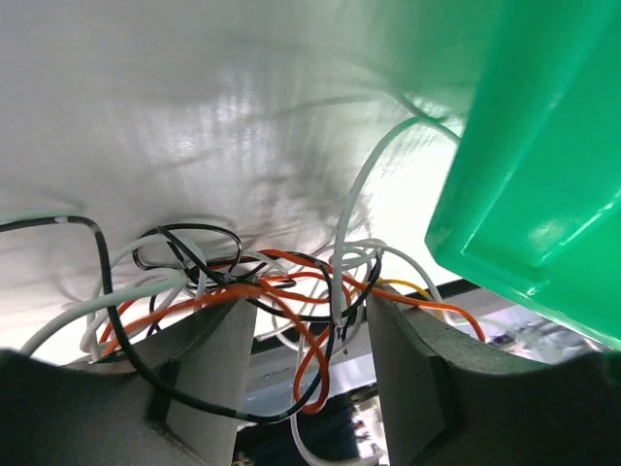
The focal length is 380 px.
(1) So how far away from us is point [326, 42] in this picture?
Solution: 2.5 inches.
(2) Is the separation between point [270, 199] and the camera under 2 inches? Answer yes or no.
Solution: No.
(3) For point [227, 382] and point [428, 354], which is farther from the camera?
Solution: Point [227, 382].
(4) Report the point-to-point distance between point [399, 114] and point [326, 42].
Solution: 1.1 inches.
